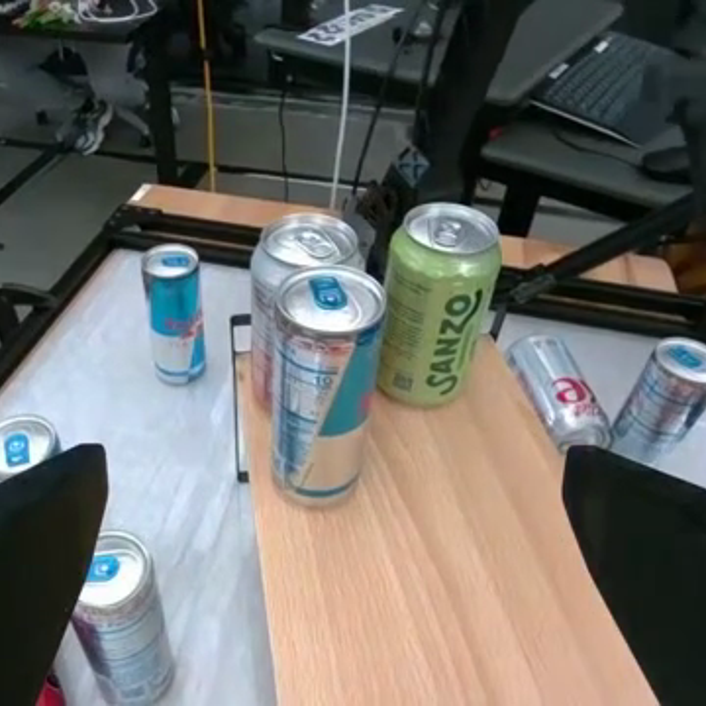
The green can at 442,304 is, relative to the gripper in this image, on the right.
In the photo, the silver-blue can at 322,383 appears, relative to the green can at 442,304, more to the left.
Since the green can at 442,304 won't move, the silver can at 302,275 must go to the right in the image to meet it.
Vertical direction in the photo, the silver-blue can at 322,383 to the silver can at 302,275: up.
